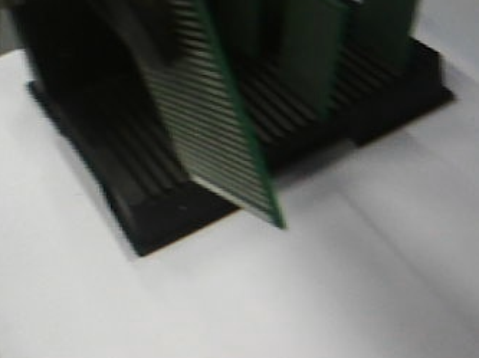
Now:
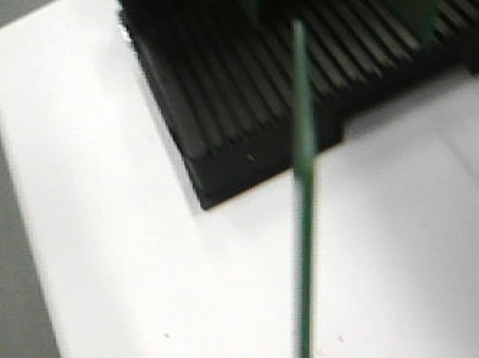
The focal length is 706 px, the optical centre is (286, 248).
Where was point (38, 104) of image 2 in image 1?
out of view
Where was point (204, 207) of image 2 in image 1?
[140, 254]
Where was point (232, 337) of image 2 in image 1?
out of view
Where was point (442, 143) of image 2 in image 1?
[341, 197]
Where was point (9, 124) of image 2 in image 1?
out of view
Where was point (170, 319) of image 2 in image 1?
[117, 354]
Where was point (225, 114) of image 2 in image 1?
[158, 171]
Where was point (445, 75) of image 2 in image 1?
[335, 145]
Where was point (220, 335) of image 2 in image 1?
out of view
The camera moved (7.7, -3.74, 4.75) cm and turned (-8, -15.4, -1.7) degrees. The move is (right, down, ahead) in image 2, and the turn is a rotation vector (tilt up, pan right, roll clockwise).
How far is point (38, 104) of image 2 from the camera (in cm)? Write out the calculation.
In image 1: out of view, so can't triangulate
Depth by eye ≈ 49.4 cm
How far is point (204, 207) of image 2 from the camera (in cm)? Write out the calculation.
In image 1: (140, 254)
Lens distortion: small
Without the rotation = (140, 254) rotated by (8, 15.4, 1.7) degrees = (333, 154)
Disparity in x = 333 - 204 = 129 px
Pixels from centre = 333 - 286 = 47 px
Depth = (focal length * move right - pixels from centre * move ahead) / disparity = (706 * 7.7 - 47 * 4.75) / 129 = (5436.2 - 223.25) / 129 = 5212.95 / 129 = 40.4 cm
